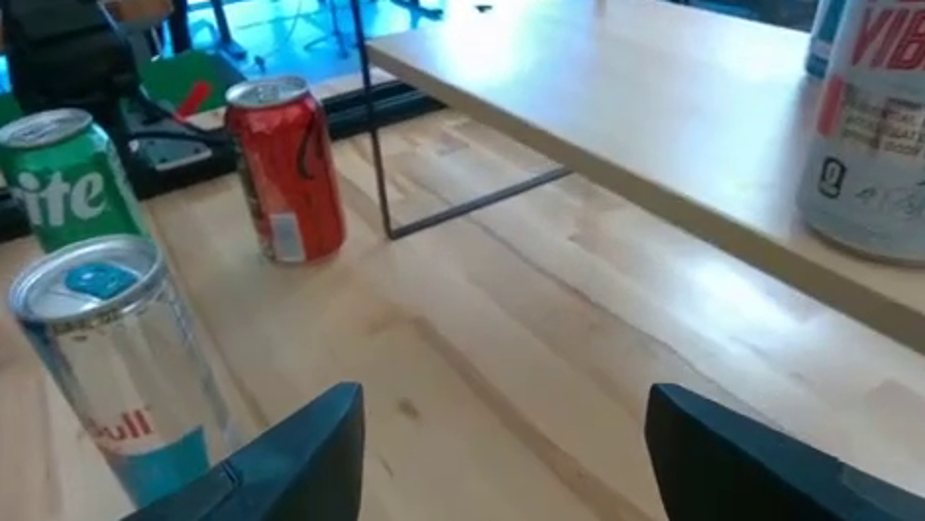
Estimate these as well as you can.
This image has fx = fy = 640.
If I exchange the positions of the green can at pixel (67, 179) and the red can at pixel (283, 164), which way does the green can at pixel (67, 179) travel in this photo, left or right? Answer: Right
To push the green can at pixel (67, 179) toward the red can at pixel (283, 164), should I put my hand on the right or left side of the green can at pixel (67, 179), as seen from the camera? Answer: Left
